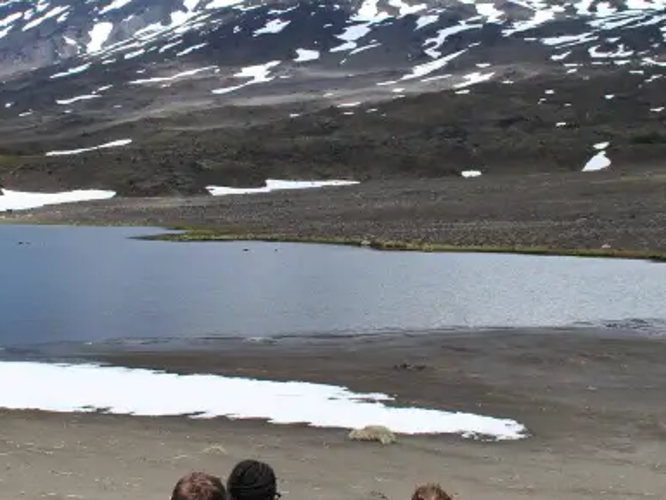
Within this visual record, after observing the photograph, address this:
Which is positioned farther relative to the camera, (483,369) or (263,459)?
(483,369)

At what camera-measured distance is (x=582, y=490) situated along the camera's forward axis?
13496 millimetres

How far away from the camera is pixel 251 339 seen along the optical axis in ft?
92.3

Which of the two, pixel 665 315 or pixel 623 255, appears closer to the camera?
pixel 665 315

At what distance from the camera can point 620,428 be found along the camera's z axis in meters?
17.7

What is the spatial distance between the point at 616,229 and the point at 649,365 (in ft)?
133

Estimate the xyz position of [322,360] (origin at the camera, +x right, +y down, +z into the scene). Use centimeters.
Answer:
(-23, 234, 2448)

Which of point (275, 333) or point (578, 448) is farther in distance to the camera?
point (275, 333)

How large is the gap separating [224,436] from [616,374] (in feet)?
32.7

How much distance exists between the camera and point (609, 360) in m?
24.7

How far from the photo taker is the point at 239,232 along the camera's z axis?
223 ft

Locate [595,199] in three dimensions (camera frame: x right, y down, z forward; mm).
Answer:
(17755, -3441, 77951)

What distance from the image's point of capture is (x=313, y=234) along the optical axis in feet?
219

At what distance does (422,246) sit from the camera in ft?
194

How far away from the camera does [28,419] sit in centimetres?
1682

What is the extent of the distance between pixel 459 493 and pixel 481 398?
7.07m

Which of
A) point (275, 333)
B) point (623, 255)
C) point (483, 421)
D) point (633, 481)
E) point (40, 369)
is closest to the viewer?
point (633, 481)

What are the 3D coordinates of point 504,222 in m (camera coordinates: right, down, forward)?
(10.44, -1.73, 70.30)

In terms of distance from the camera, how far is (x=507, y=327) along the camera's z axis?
30.3 meters

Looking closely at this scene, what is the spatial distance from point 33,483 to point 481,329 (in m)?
18.6

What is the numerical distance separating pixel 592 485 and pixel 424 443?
2824 millimetres

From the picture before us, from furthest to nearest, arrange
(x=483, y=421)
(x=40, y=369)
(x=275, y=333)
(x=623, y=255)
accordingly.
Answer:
1. (x=623, y=255)
2. (x=275, y=333)
3. (x=40, y=369)
4. (x=483, y=421)

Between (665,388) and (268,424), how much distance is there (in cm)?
844
